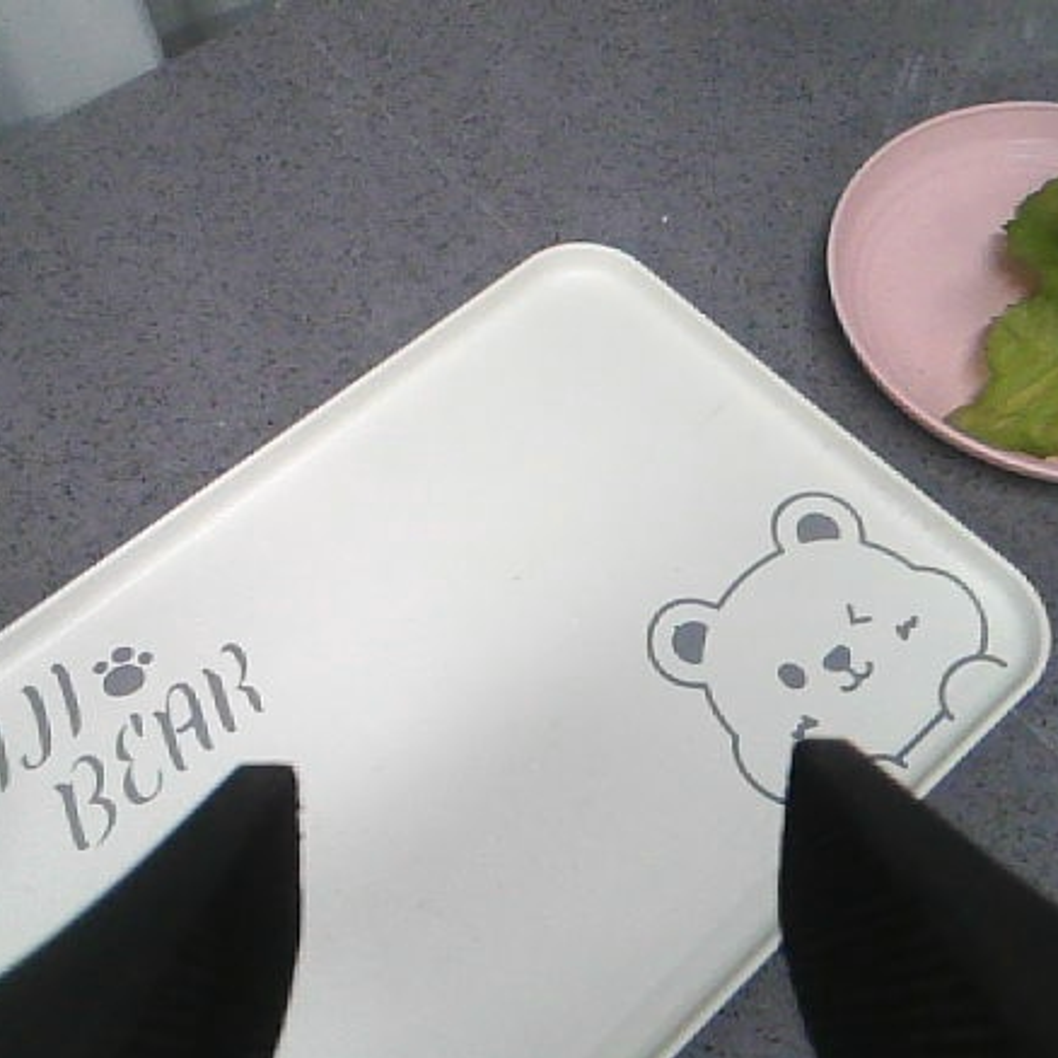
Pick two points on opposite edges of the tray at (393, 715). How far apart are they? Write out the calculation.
True size: about 26.1 cm
Edge pixels: (179, 507), (705, 1018)
Apparent size = sqrt((705 - 179)^2 + (1018 - 507)^2) = 733 px
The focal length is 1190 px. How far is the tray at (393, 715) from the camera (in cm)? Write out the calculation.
Depth = focal length * true size / apparent size = 1190 * 26.1 / 733 = 42.4 cm
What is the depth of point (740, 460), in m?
0.471
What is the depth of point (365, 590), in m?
0.446
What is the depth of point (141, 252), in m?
0.530
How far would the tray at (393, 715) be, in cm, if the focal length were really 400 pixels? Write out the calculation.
Depth = focal length * true size / apparent size = 400 * 26.1 / 733 = 14.2 cm
